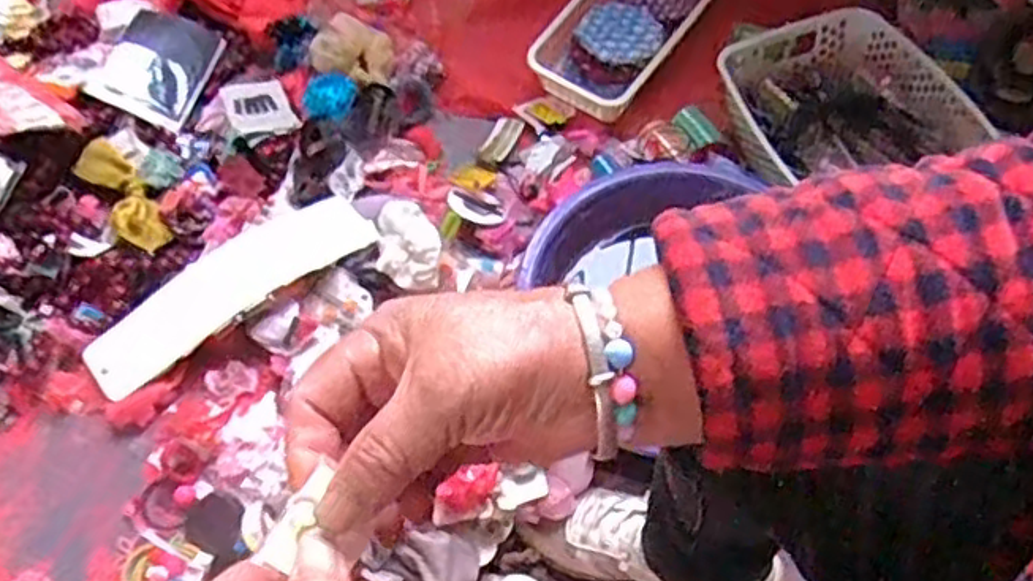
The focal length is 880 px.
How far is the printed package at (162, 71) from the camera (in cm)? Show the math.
Edge pixels: (178, 15), (130, 115)
True size ~ 12.7 cm
Size in the image = sqrt((178 - 130)**2 + (115 - 15)**2) = 111 px
Distance = focal length * true size / size in the image = 880 * 12.7 / 111 = 100.7 cm
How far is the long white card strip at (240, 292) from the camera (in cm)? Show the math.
Edge pixels: (89, 373), (355, 208)
True size ~ 30.7 cm
Size in the image = sqrt((355 - 89)**2 + (373 - 208)**2) = 313 px
Distance = focal length * true size / size in the image = 880 * 30.7 / 313 = 86.3 cm
